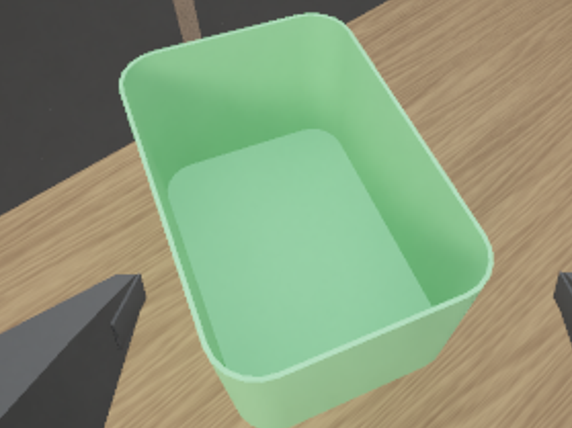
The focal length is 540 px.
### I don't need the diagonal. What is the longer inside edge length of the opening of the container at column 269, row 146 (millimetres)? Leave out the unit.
282

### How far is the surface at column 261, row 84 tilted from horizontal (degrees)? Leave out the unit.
90

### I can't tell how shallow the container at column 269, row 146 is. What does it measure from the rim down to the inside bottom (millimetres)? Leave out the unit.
149

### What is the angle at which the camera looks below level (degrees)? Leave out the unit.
58

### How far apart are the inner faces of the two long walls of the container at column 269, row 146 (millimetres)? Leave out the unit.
189

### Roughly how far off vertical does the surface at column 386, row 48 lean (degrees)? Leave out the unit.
90

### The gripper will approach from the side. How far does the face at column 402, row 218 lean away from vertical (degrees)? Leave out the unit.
0

